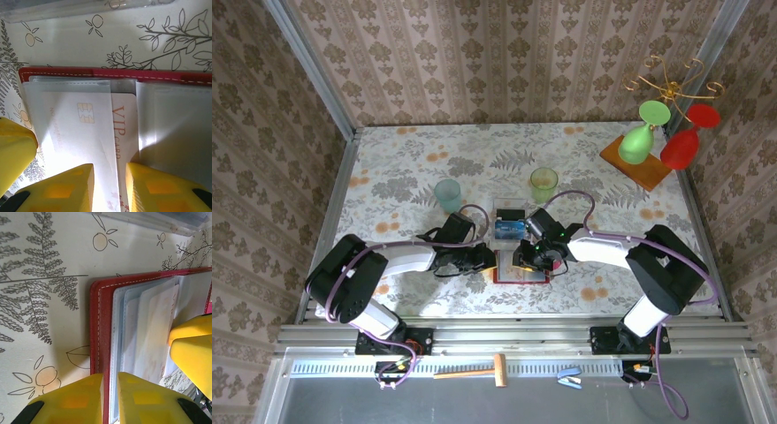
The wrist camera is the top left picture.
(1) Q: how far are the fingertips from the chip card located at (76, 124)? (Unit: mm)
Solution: About 34 millimeters straight-line.
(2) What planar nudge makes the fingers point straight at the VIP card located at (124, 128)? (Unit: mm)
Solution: Shift it 7 millimeters to the right and 23 millimeters up.
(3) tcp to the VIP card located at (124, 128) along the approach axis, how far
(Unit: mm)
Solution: 6 millimeters in the pointing direction.
